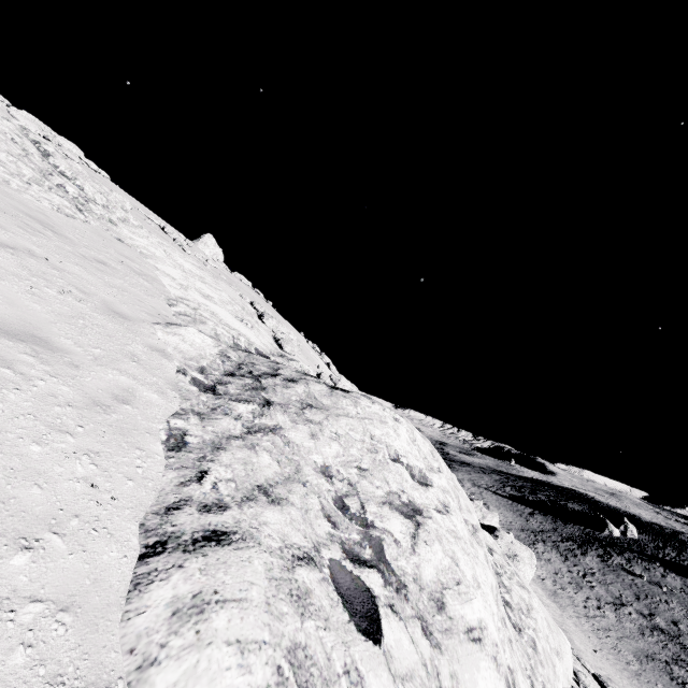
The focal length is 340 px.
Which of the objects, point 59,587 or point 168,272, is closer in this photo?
point 59,587

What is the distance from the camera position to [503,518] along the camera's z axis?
52.1m

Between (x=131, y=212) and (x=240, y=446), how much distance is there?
20313 millimetres

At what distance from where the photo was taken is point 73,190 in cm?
1306

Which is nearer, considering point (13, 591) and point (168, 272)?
point (13, 591)

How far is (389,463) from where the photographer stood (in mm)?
7145

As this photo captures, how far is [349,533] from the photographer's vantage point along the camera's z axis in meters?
5.26

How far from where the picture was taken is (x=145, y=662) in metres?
2.46

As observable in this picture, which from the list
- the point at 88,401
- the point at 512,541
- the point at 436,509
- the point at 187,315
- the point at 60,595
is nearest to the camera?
the point at 60,595

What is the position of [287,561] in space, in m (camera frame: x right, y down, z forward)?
(-0.63, 2.41, 3.81)

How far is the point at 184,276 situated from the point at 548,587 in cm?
4295

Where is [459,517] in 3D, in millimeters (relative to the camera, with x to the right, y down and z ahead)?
(2562, 3848, 7625)

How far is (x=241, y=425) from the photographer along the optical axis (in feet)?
19.2

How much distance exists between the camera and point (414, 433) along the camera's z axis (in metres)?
8.79

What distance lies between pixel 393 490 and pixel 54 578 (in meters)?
5.25

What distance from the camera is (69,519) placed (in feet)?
9.75

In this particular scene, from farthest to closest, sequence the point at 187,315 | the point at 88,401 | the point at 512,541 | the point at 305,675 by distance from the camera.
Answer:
the point at 512,541, the point at 187,315, the point at 88,401, the point at 305,675

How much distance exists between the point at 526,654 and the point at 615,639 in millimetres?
33028

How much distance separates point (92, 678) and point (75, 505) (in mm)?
1366

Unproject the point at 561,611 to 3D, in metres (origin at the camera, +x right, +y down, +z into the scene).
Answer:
(18.96, 23.27, 29.97)

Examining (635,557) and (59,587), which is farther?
(635,557)

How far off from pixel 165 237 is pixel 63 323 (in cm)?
1734

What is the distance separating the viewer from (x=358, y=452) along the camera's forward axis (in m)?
6.93
